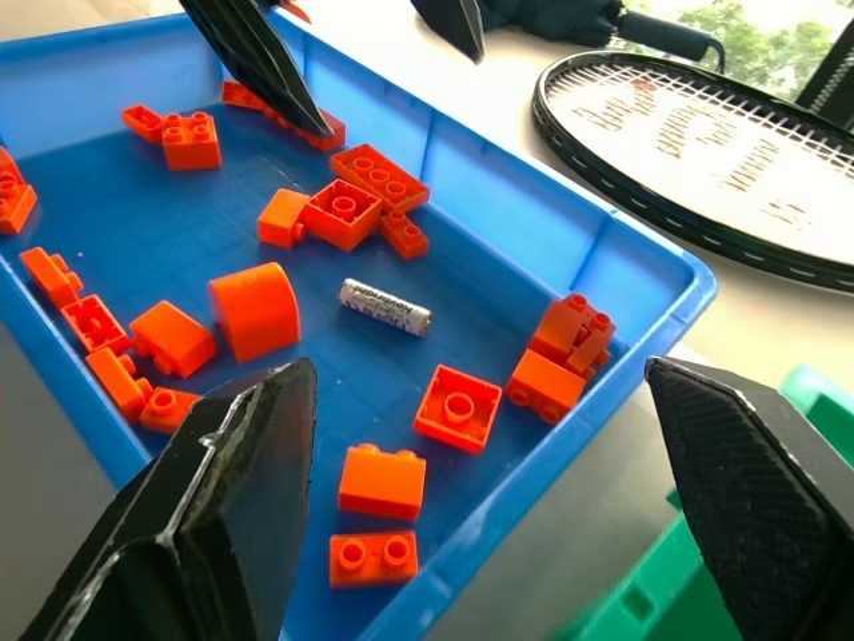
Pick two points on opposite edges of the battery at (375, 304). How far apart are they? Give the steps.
Real size ≈ 4.6 cm
Edge pixels: (341, 290), (428, 325)
Size in pixels = sqrt((428 - 341)^2 + (325 - 290)^2) = 94 px
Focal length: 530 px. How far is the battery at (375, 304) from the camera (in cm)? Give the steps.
Distance = focal length * real size / size in pixels = 530 * 4.6 / 94 = 25.9 cm
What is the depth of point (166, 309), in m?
0.23
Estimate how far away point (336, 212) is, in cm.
28.0
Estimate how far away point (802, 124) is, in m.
0.46
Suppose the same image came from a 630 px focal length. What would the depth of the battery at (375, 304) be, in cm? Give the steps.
Distance = focal length * real size / size in pixels = 630 * 4.6 / 94 = 30.8 cm
